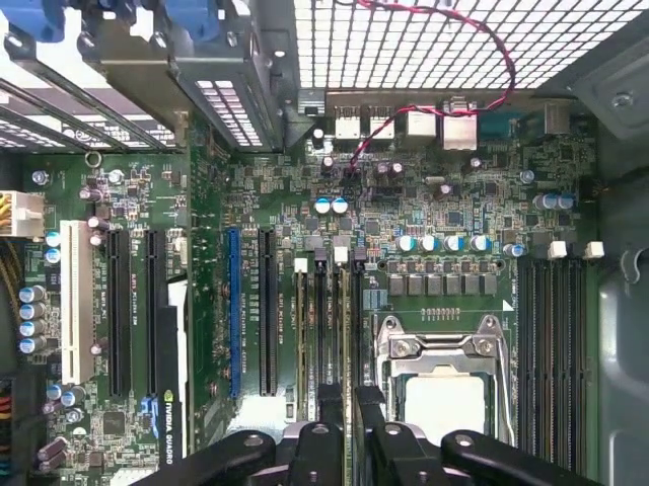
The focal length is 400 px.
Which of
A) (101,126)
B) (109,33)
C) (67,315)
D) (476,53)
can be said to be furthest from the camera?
(67,315)

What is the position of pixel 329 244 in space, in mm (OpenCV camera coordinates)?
(3, -2, 222)

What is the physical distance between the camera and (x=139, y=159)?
0.221 m

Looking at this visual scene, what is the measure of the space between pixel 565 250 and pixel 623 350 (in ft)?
0.219

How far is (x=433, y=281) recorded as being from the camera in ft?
0.717

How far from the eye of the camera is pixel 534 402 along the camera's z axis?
0.225m

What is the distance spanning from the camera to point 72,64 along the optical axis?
121 mm

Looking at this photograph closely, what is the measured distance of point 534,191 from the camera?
22.6 cm

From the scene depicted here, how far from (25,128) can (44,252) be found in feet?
0.243

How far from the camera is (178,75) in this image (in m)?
0.121

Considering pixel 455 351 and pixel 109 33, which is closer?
pixel 109 33

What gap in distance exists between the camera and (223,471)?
84 mm

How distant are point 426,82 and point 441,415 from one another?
17.0 cm

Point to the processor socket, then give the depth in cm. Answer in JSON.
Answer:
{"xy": [443, 369], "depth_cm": 21.9}

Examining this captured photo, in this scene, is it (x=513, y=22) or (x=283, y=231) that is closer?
(x=513, y=22)

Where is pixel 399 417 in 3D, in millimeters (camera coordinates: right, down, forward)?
(42, 93, 220)

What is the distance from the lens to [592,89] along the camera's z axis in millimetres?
169

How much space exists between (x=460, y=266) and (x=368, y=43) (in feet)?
0.432
